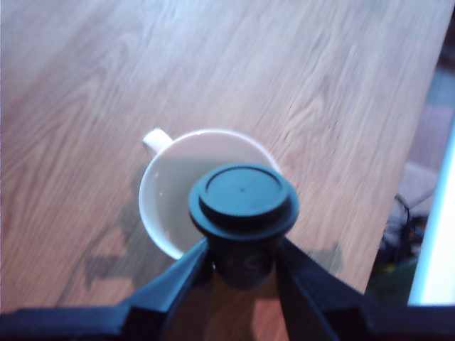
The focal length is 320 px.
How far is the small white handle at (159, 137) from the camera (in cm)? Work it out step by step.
True size ≈ 1.4 cm
Opposite edges: (149, 147), (165, 132)
Size in the image = sqrt((165 - 149)^2 + (147 - 132)^2) = 22 px
Depth = focal length * true size / size in the image = 320 * 1.4 / 22 = 20.4 cm
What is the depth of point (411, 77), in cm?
30.3
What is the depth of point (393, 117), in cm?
28.6
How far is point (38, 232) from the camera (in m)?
0.250
